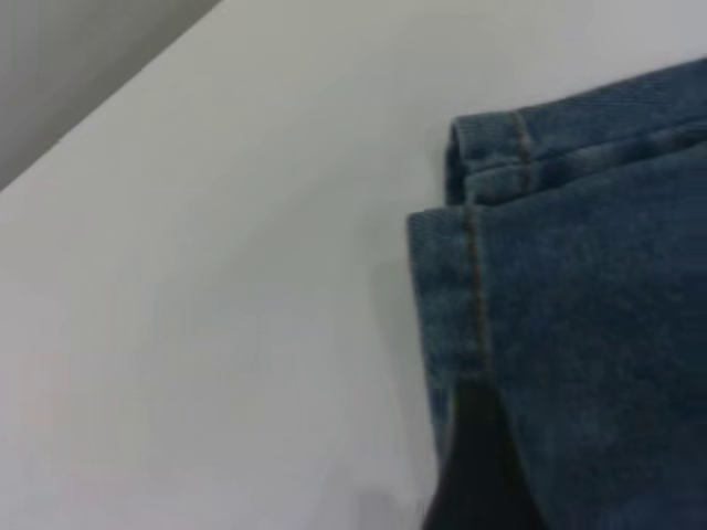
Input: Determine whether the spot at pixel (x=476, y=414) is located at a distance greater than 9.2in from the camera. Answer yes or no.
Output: no
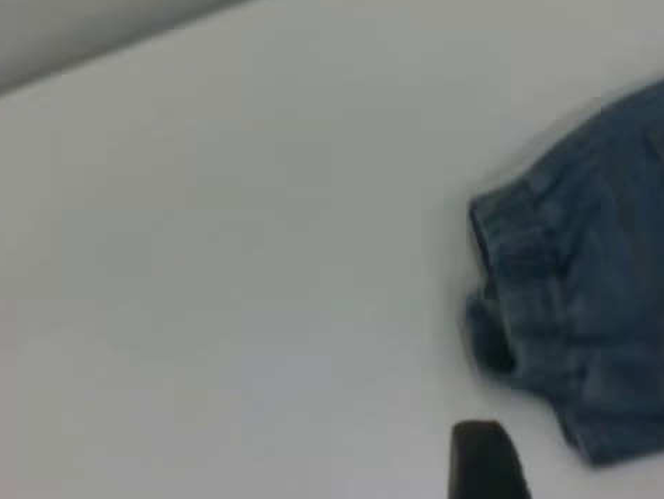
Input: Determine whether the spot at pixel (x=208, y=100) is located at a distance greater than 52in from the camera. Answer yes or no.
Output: no
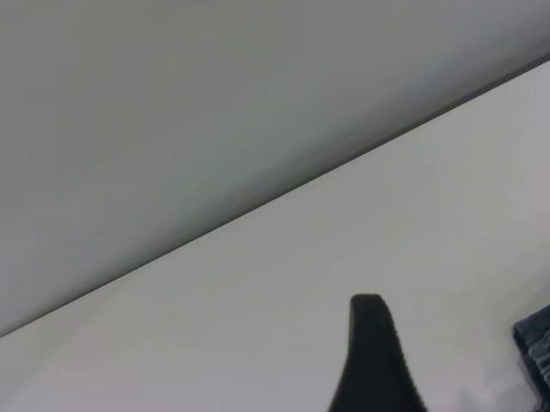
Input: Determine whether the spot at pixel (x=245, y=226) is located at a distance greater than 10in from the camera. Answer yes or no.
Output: yes
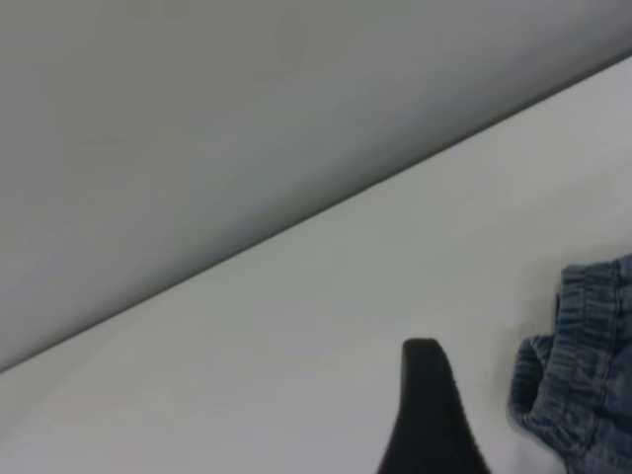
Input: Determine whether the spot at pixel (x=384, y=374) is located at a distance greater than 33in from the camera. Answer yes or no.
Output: no
